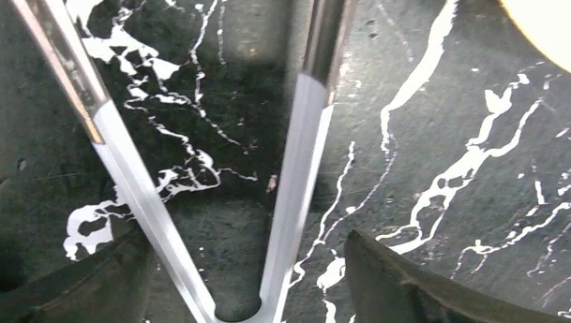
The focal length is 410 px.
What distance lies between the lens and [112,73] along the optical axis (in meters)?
0.110

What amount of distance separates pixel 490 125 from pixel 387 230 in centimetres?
5.7

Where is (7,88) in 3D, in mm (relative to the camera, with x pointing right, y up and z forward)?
(-75, 20, 104)

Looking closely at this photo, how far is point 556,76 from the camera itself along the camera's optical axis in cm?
15.1

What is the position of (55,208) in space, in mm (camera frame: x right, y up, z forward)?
(-77, -16, 128)

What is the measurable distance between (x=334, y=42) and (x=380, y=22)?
0.018 metres

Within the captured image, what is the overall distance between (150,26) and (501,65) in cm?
11.3

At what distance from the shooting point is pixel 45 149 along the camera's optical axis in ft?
0.382

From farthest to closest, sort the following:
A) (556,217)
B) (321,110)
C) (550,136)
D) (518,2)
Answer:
(556,217) → (550,136) → (321,110) → (518,2)

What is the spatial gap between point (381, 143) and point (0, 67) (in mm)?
119

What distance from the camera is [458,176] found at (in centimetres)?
16.8

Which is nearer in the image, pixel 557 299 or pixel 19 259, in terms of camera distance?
pixel 19 259

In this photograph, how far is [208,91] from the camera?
0.120m

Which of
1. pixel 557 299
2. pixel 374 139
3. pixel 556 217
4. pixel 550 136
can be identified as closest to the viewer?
pixel 374 139

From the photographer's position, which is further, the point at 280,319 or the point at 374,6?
the point at 280,319

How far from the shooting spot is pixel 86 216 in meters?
0.133

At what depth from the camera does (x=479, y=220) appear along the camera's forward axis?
188 millimetres

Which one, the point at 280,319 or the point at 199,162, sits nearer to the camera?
the point at 199,162

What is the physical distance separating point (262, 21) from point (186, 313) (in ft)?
0.425

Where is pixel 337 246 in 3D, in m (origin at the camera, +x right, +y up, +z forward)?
(0.022, -0.037, 0.174)

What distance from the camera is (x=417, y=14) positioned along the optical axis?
0.407ft

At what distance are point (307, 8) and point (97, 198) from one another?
0.089 metres

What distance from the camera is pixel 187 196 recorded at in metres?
0.139
